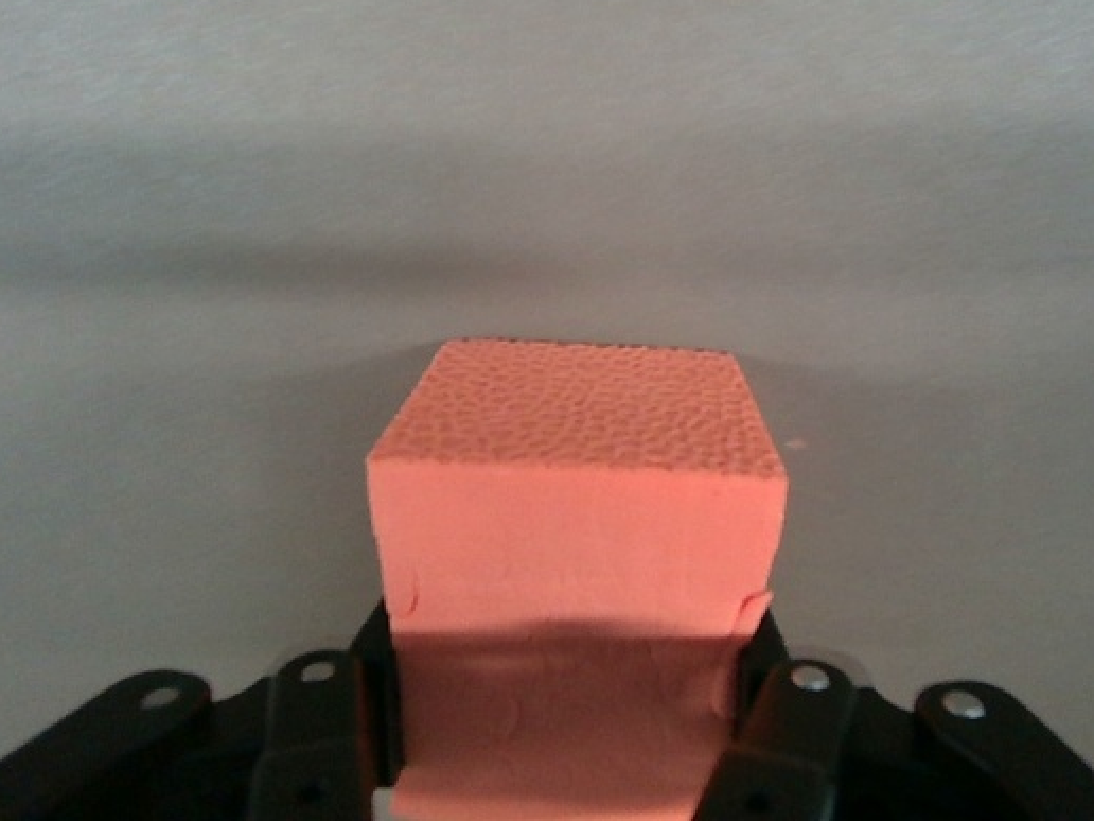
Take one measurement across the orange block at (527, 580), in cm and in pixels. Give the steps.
Actual size ≈ 5.4 cm
Edges: (382, 580), (766, 580)
Size in pixels = 766 - 382 = 384 px
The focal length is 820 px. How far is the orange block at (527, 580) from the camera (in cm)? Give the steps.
Distance from the camera = focal length · actual size / size in pixels = 820 · 5.4 / 384 = 11.5 cm
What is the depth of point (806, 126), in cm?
15.7
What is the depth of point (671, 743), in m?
0.122
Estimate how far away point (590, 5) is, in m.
0.152
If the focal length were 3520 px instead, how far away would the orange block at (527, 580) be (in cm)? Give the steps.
Distance from the camera = focal length · actual size / size in pixels = 3520 · 5.4 / 384 = 49.5 cm
